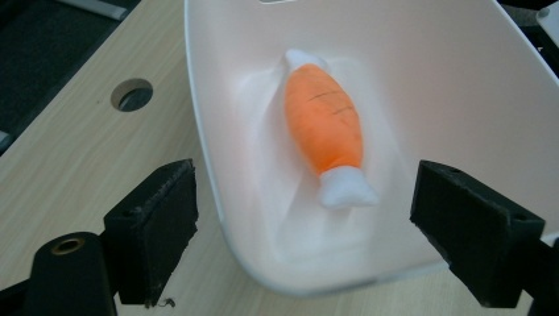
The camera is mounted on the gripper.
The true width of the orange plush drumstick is 6.0 cm.
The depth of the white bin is 24.4 cm.
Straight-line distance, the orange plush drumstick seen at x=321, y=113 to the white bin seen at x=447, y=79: 11.2 cm.
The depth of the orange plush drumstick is 25.3 cm.
